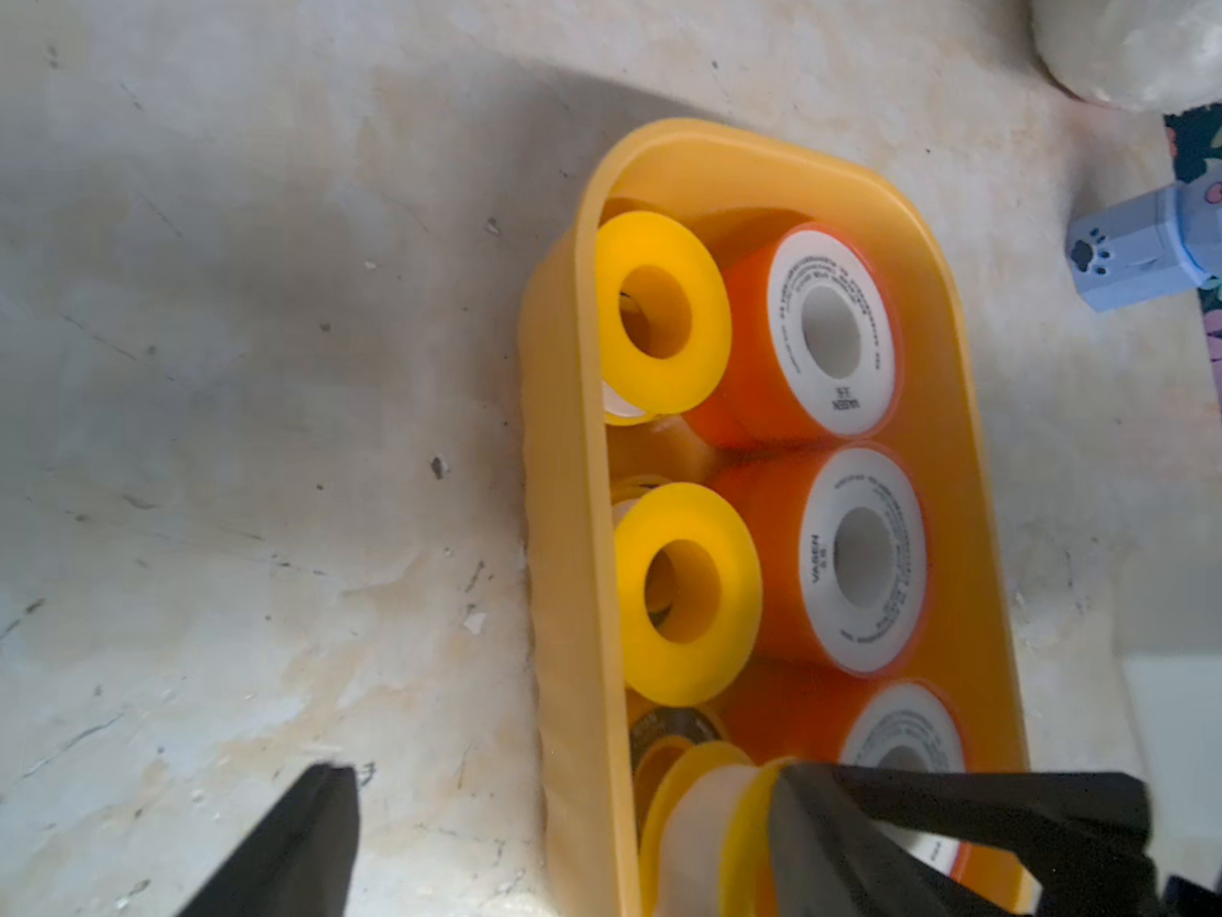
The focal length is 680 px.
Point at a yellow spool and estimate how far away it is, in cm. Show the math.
Pixel: (663, 293)
Endpoints: (658, 213), (670, 413)
Apparent size = √((670 − 658)² + (413 − 213)²) = 200 px
Physical size ≈ 5.8 cm
Depth = focal length × physical size / apparent size = 680 × 5.8 / 200 = 19.7 cm
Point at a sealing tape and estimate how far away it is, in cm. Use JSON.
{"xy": [811, 369], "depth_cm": 22.4}
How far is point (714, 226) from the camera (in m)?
0.24
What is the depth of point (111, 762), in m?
0.16
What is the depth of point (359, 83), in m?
0.22
